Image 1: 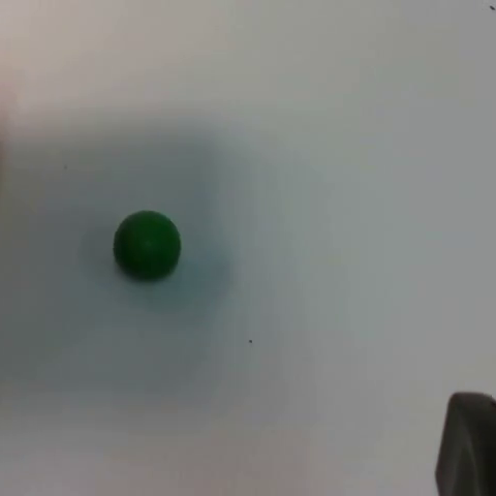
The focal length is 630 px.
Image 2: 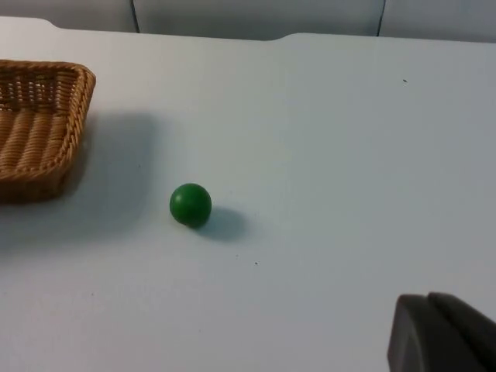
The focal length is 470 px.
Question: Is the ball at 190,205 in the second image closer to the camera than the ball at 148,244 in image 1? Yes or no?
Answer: No

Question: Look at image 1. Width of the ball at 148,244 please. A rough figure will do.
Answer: Approx. 4 centimeters

